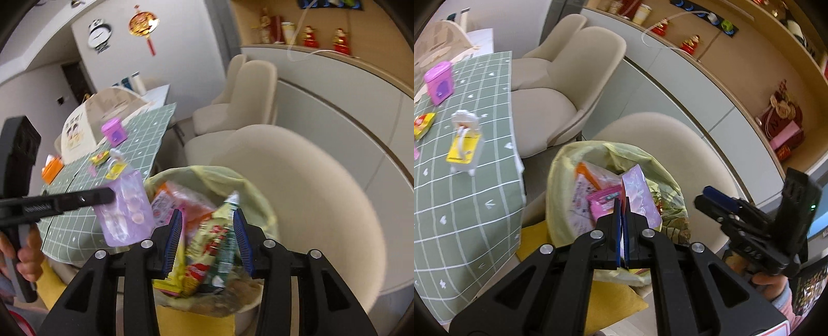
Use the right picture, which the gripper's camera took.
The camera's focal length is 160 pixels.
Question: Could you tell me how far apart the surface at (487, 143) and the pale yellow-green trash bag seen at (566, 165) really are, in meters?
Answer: About 0.17 meters.

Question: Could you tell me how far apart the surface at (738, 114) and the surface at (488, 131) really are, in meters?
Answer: About 0.76 meters.

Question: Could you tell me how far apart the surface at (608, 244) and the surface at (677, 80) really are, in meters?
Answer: About 0.72 meters.

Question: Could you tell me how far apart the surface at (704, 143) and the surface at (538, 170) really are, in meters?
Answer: About 0.94 meters.

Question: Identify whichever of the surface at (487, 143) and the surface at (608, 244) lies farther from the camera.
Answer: The surface at (487, 143).

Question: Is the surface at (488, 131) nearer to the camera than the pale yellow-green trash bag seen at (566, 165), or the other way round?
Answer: The pale yellow-green trash bag seen at (566, 165).

